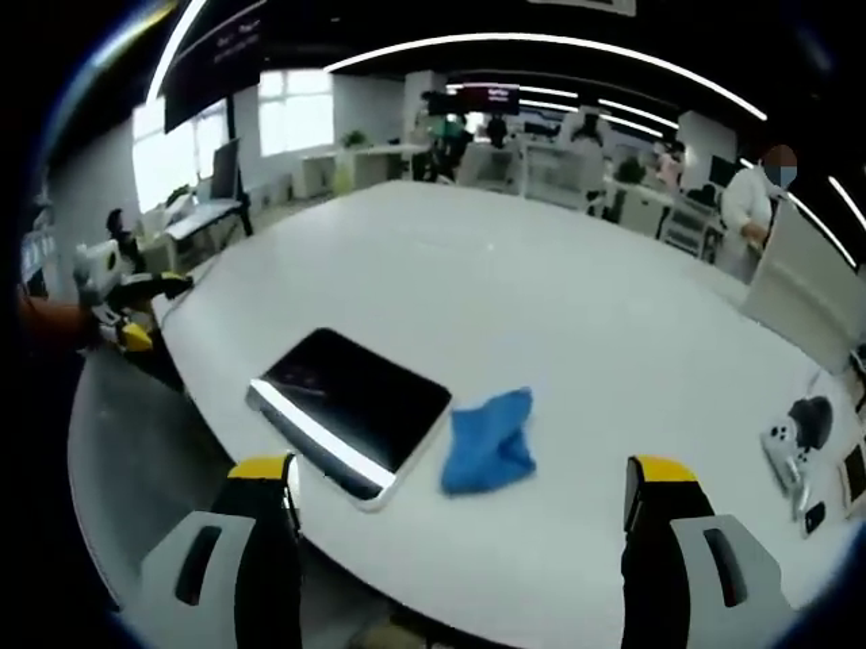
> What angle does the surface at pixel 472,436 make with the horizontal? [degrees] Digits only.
24
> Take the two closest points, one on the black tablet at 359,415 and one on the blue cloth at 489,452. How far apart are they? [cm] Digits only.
1.2
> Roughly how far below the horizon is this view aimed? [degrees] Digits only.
39
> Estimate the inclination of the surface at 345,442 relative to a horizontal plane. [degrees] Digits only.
0
